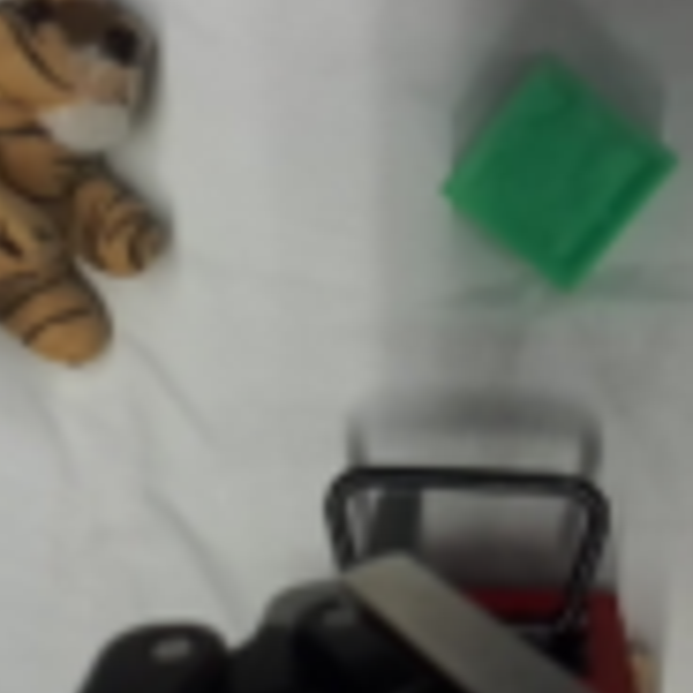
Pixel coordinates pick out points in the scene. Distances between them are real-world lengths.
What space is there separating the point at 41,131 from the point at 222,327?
0.10 metres

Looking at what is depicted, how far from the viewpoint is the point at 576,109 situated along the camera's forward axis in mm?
300

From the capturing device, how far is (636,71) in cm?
32.5

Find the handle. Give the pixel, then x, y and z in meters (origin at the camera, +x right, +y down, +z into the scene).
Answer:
(470, 523), at (0.052, 0.075, 0.378)

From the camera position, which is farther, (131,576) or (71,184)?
(131,576)

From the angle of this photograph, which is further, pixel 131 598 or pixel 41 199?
pixel 131 598

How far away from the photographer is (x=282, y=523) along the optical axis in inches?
15.51

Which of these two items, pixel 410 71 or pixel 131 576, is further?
pixel 131 576

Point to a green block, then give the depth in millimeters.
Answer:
[553, 169], 305 millimeters

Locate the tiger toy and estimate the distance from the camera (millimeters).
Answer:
(11, 161), 329 millimeters

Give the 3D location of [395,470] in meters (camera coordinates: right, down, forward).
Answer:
(0.018, 0.046, 0.333)

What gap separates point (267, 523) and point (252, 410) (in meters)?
0.05

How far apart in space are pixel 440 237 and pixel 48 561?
223 millimetres

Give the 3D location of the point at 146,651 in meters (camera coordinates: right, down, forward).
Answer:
(-0.022, 0.034, 0.104)

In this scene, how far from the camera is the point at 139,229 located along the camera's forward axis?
346mm

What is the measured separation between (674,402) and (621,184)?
10.1 centimetres

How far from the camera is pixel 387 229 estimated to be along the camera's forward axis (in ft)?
1.17

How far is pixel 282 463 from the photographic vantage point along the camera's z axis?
387 mm

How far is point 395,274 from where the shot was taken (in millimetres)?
359

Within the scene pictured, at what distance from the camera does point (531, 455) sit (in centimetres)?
36.7

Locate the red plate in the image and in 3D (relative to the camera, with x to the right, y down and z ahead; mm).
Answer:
(591, 651), at (90, 113, 323)
